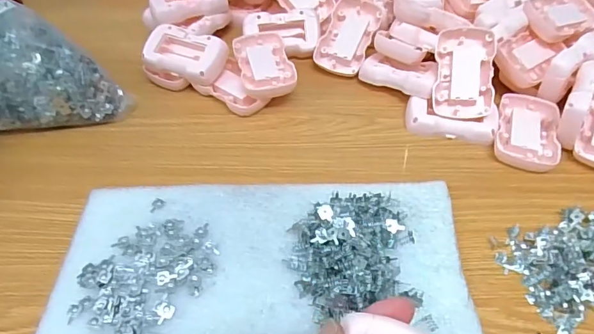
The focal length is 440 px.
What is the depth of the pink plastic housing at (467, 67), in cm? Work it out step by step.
Edge pixels: (465, 26), (464, 119)
Physical size ≈ 9.0 cm
Apparent size = √((465 − 464)² + (119 − 26)²) = 93 px
Depth = focal length × physical size ÷ apparent size = 440 × 9.0 ÷ 93 = 42.6 cm
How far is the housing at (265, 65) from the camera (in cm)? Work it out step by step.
Edge pixels: (256, 33), (275, 97)
Physical size ≈ 7.0 cm
Apparent size = √((275 − 256)² + (97 − 33)²) = 67 px
Depth = focal length × physical size ÷ apparent size = 440 × 7.0 ÷ 67 = 46.0 cm
